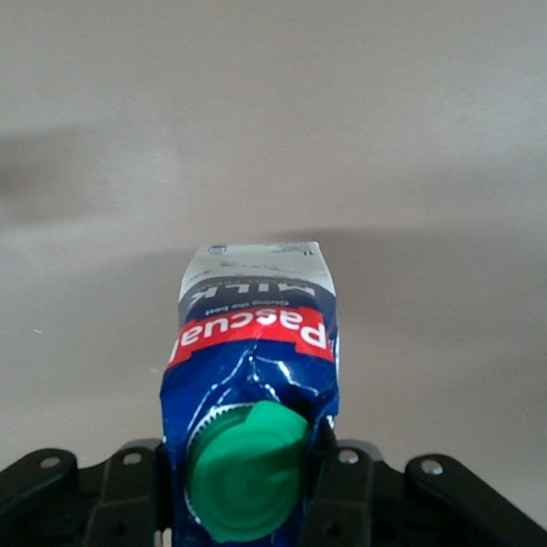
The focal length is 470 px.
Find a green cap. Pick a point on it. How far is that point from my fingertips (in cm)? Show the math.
Where the fingertips would meet: at (259, 438), depth ~ 16.4 cm
Green cap: at (246, 458), depth ~ 11.8 cm
Forward = object depth - fingertip depth = 11.8 - 16.4 = -4.6 cm
Right of the fingertips ~ -0.1 cm
Down from the fingertips ~ -1.2 cm
Straight-line distance = sqrt(forward**2 + right**2 + down**2) = sqrt((-4.6)**2 + (-0.1)**2 + (-1.2)**2) = 4.8 cm
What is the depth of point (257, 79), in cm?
38.8
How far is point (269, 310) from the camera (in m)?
0.146
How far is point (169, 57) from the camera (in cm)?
38.3
